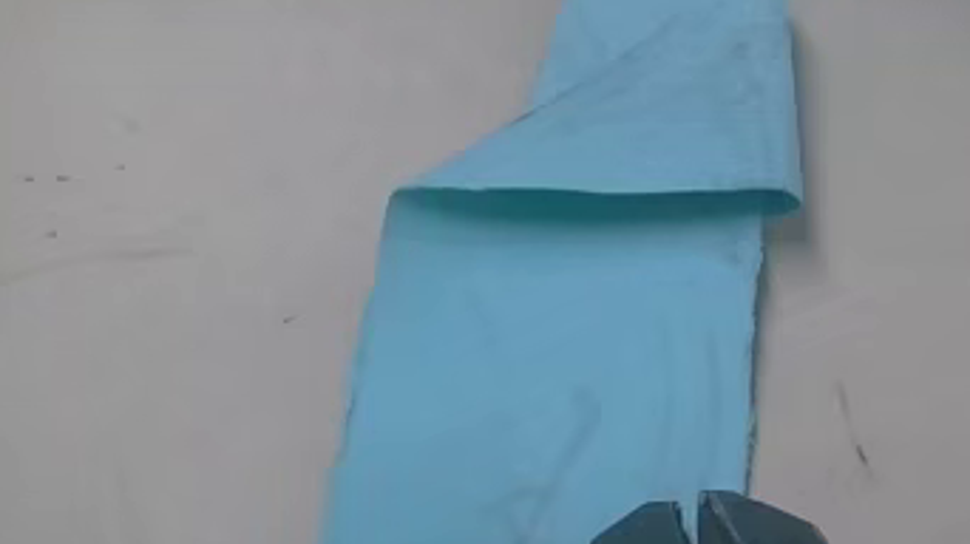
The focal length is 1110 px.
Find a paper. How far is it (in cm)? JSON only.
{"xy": [554, 358], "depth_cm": 11.9}
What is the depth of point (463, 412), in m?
0.116
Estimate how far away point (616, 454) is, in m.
0.112
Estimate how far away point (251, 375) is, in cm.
13.3
